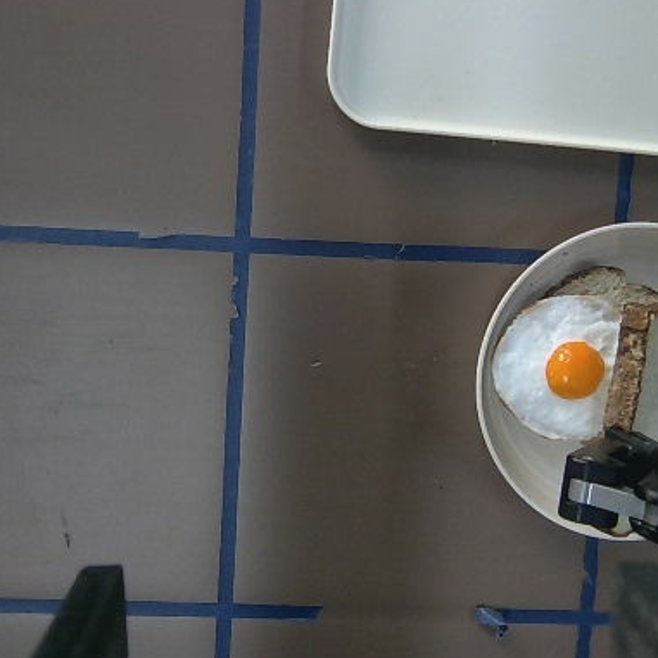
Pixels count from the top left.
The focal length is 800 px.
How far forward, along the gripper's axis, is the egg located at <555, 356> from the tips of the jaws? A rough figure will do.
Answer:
Roughly 33 cm ahead of the tips.
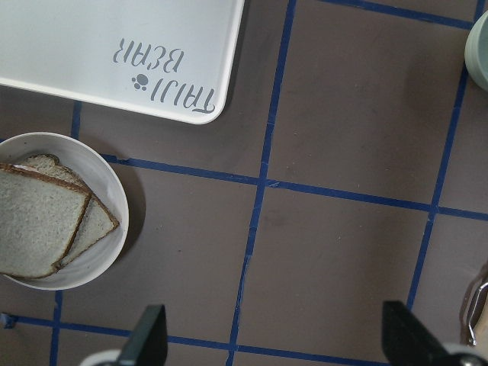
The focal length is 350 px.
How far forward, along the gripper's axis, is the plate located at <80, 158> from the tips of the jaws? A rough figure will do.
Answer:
Roughly 29 cm ahead of the tips.
